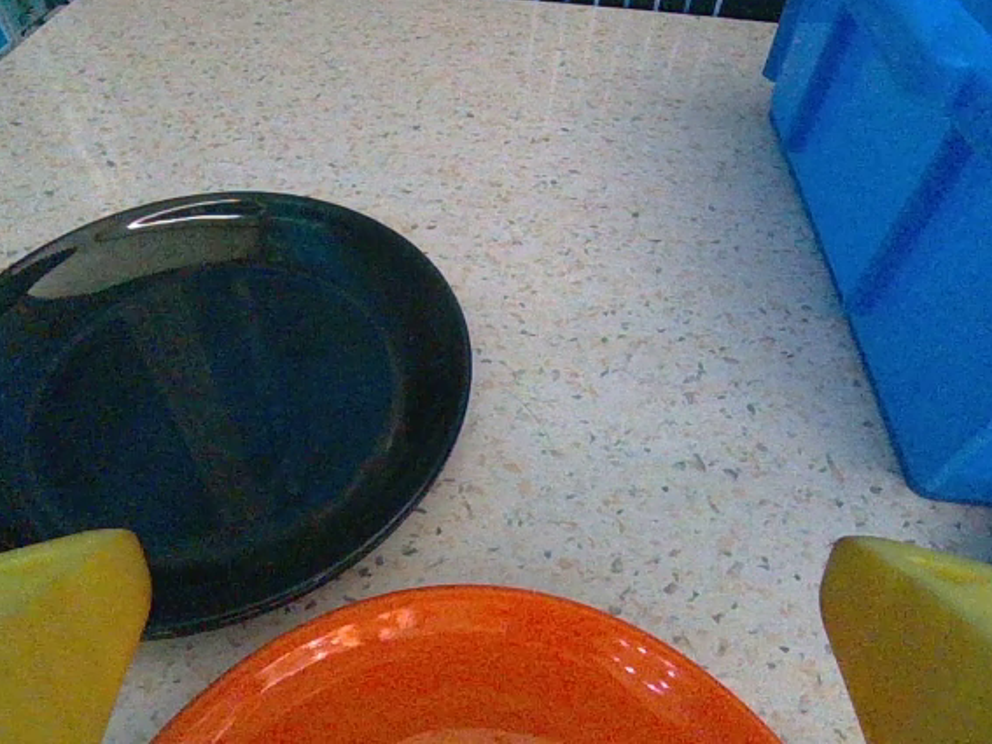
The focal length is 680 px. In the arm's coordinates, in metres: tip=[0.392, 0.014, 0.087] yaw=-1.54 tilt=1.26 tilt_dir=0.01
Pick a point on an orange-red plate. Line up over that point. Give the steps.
Orange-red plate: at (473, 673)
Spot straight below the gripper: (458, 712)
Gap right in the image: about 0.003 m
Gap up in the image: about 0.007 m
Image right, in the arm's axes = (cos(yaw), sin(yaw)) = (cos(-1.54), sin(-1.54)) = (0.031, -1.000)
Image up, in the arm's axes = (-sin(yaw), cos(yaw)) = (1.000, 0.031)
Move = gap right * image right + gap up * image up = 0.003 * (0.031, -1.000) + 0.007 * (1.000, 0.031) = (0.007, -0.003) m
Goal = tip + move = (0.392, 0.014) + (0.007, -0.003) = (0.399, 0.011) m
Distance to move = sqrt(0.007^2 + (-0.003)^2) = 0.008 m
Already lined up (within 0.02 m)? 0.008 < 0.02, so yes
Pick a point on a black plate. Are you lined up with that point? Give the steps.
Black plate: at (175, 394)
Spot straight below the gripper: (458, 712)
Gap right in the image: about -0.085 m
Gap up in the image: about 0.083 m
Image right, in the arm's axes = (cos(yaw), sin(yaw)) = (cos(-1.54), sin(-1.54)) = (0.031, -1.000)
Image up, in the arm's axes = (-sin(yaw), cos(yaw)) = (1.000, 0.031)
Move = gap right * image right + gap up * image up = -0.085 * (0.031, -1.000) + 0.083 * (1.000, 0.031) = (0.080, 0.088) m
Goal = tip + move = (0.392, 0.014) + (0.080, 0.088) = (0.472, 0.102) m
Distance to move = sqrt(0.080^2 + 0.088^2) = 0.119 m
Lined up (within 0.02 m)? 0.119 >= 0.02, so no
